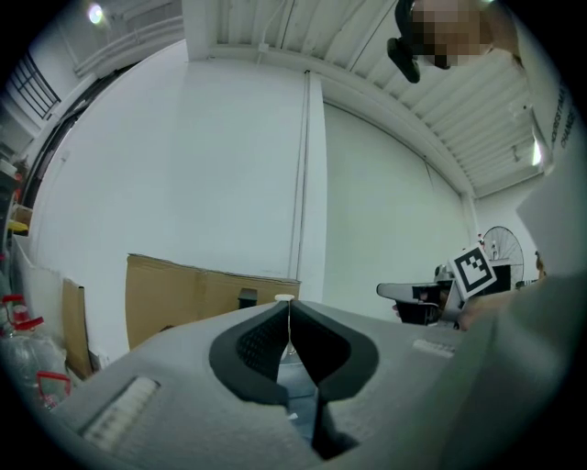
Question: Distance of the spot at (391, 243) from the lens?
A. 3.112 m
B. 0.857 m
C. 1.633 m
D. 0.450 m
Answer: B.

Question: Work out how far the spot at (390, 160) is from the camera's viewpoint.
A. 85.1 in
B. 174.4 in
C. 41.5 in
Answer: C.

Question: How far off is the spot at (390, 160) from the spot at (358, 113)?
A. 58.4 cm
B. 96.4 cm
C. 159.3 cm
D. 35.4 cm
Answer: A.

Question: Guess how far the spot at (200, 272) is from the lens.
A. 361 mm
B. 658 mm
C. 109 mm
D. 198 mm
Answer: A.

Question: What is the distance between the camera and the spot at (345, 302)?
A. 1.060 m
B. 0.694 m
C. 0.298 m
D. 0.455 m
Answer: B.

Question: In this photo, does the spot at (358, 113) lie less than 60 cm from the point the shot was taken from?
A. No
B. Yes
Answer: A.

